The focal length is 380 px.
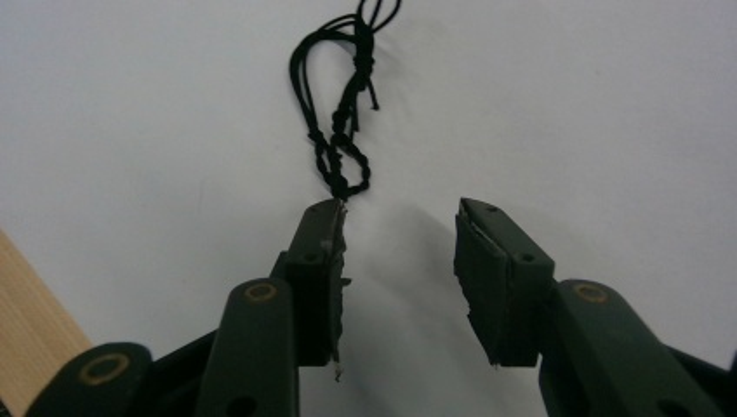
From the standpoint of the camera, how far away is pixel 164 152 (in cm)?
13.8

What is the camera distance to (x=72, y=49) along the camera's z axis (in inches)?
5.82

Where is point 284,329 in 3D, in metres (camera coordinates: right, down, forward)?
(-0.013, 0.019, 0.061)

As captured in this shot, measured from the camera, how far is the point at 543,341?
0.230 ft

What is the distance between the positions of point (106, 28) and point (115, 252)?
9.0 cm

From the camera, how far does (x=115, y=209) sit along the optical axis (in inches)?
5.32

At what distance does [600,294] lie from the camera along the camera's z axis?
68mm

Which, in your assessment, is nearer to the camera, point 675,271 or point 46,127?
point 675,271

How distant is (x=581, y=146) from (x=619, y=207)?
23 mm

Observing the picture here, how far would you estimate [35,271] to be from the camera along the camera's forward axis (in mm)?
133

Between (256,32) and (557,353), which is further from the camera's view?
(256,32)

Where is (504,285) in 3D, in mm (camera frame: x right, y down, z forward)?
(26, 15, 72)

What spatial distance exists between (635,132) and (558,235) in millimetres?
45

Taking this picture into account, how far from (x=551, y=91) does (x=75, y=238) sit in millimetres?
177

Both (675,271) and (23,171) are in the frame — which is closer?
(675,271)

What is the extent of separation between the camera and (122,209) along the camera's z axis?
5.31 inches

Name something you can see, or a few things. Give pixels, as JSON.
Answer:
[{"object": "cord", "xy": [343, 112]}]

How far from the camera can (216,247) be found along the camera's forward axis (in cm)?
13.0
